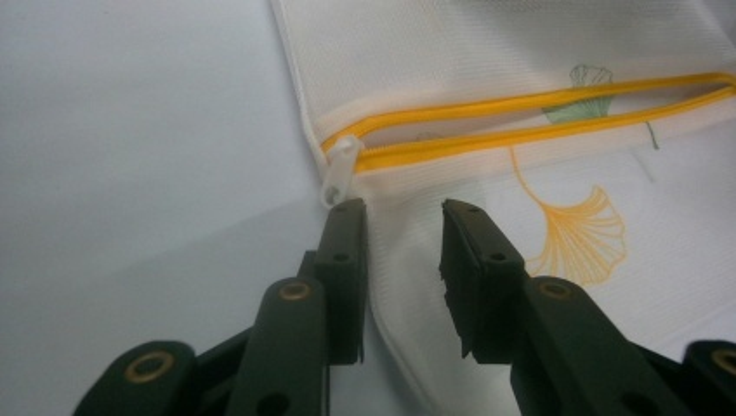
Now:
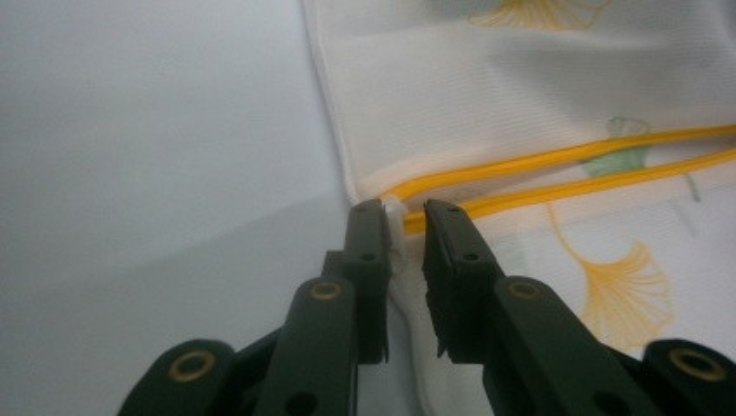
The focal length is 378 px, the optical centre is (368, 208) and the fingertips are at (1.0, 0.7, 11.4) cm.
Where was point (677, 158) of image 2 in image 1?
[638, 107]
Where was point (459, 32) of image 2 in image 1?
out of view
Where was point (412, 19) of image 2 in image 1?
out of view
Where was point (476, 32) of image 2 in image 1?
out of view
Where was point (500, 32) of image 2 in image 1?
out of view
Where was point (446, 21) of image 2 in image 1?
out of view
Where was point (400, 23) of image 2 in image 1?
out of view
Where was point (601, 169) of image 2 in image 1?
[564, 115]
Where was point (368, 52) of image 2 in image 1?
out of view
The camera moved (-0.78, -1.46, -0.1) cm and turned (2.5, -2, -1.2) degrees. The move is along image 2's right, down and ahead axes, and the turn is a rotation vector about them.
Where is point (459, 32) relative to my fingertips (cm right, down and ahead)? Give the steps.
In image 1: out of view, so can't triangulate
Depth by eye ≈ 14.0 cm
Right of the camera = (x − centre x) × depth ÷ focal length = (459 − 368) × 14.0 ÷ 378 = 3.4 cm
Down from the camera = (y − centre y) × depth ÷ focal length = (32 − 208) × 14.0 ÷ 378 = -6.5 cm
From the fingertips = (right, down, depth) − fingertips = (3.4, -6.5, 14.0) − (1.0, 0.7, 11.4) = (2.4, -7.2, 2.6) cm
Would the fingertips close on that exact spot? no
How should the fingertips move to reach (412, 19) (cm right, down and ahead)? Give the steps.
In image 1: out of view, so can't triangulate
Depth by eye ≈ 14.1 cm
Right of the camera = (x − centre x) × depth ÷ focal length = (412 − 368) × 14.1 ÷ 378 = 1.6 cm
Down from the camera = (y − centre y) × depth ÷ focal length = (19 − 208) × 14.1 ÷ 378 = -7.0 cm
From the fingertips = (right, down, depth) − fingertips = (1.6, -7.0, 14.1) − (1.0, 0.7, 11.4) = (0.6, -7.7, 2.7) cm
Would the fingertips close on that exact spot? no
